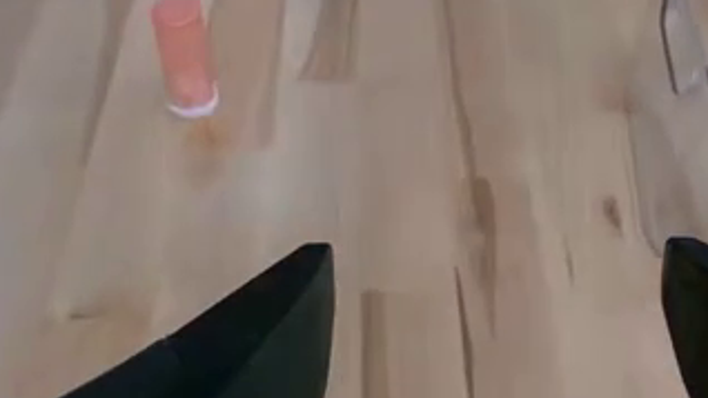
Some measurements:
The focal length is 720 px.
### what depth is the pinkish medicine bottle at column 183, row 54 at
Approx. 35.6 centimeters.

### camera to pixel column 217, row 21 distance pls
Approx. 43.0 centimeters.

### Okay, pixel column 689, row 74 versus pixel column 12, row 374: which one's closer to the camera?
Pixel column 12, row 374.

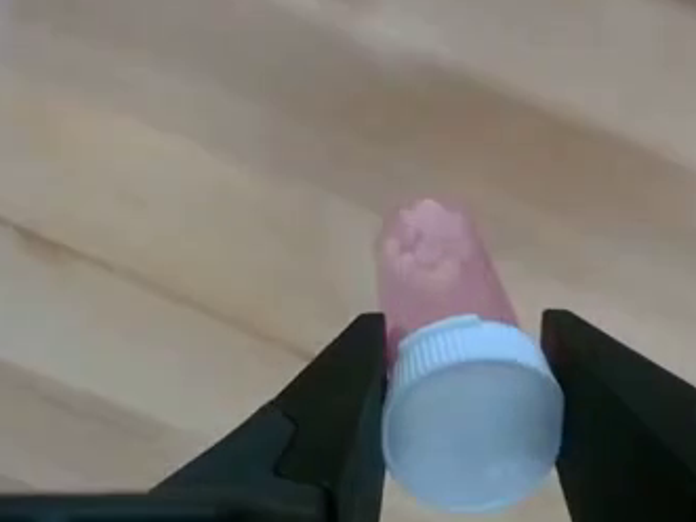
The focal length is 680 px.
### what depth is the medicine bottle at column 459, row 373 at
Approx. 8.6 centimeters.

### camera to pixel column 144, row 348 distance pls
Approx. 23.4 centimeters.

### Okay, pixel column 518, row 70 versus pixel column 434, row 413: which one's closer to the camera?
Pixel column 434, row 413.

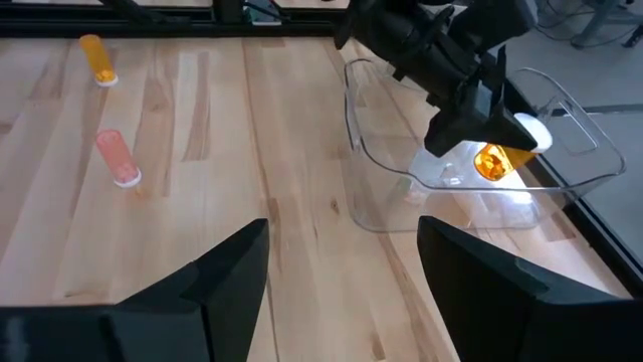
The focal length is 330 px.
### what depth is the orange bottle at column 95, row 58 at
Approx. 42.9 centimeters.

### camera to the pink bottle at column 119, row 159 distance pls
Approx. 32.1 centimeters.

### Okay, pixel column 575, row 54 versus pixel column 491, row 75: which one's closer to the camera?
Pixel column 491, row 75.

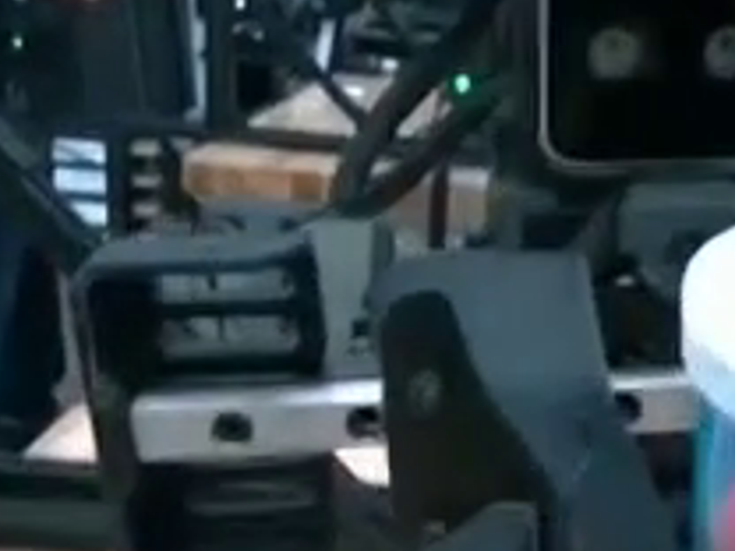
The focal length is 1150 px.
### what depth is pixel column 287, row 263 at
Approx. 17.9 centimeters.

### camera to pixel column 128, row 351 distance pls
Approx. 18.1 centimeters.

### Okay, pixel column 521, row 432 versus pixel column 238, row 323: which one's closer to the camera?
Pixel column 521, row 432.

